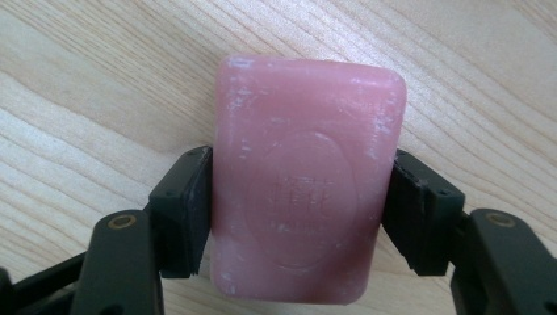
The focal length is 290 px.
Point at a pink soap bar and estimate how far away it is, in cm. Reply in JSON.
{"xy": [310, 113], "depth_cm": 6.5}
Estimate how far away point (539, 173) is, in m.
0.110
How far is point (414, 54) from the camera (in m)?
0.098
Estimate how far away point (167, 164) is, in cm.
10.6
